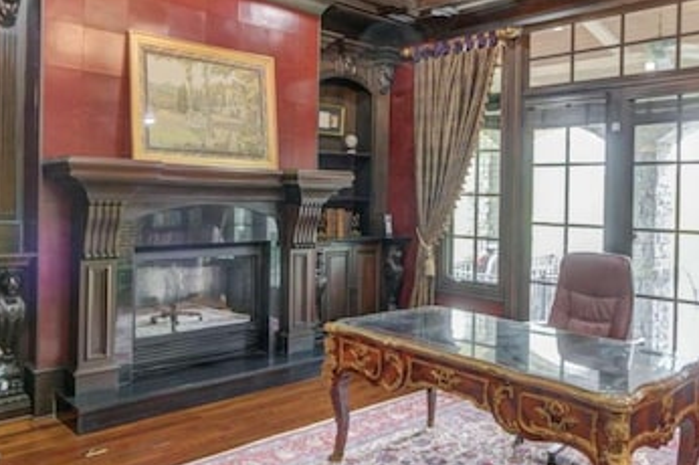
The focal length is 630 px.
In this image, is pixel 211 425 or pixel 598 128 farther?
pixel 598 128

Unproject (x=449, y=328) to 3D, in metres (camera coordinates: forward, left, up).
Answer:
(2.94, -0.48, -0.45)

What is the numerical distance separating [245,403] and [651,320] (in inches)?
110

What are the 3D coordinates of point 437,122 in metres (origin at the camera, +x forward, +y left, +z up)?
(5.45, -0.78, 0.97)

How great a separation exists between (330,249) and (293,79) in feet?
4.75

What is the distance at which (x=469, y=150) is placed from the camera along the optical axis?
522cm

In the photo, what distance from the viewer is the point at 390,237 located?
5765 mm

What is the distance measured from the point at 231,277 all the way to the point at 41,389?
1.45m

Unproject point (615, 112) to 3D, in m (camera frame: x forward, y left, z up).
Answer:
(4.33, -1.90, 0.86)

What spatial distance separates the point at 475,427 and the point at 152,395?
6.31ft

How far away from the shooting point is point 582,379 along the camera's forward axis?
2.14 metres

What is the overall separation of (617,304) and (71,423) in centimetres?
305

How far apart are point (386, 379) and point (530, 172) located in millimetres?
2766

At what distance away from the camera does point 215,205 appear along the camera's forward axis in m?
4.44

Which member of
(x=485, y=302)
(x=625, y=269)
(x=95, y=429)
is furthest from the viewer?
(x=485, y=302)

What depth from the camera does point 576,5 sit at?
176 inches

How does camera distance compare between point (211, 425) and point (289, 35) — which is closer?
point (211, 425)

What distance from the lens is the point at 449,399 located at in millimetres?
4109

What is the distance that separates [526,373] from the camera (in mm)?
2223

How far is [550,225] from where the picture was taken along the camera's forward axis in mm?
4849

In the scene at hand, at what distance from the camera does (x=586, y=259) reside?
3.26 meters

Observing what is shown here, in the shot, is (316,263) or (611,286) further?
(316,263)

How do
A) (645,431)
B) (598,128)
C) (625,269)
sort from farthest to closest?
(598,128), (625,269), (645,431)
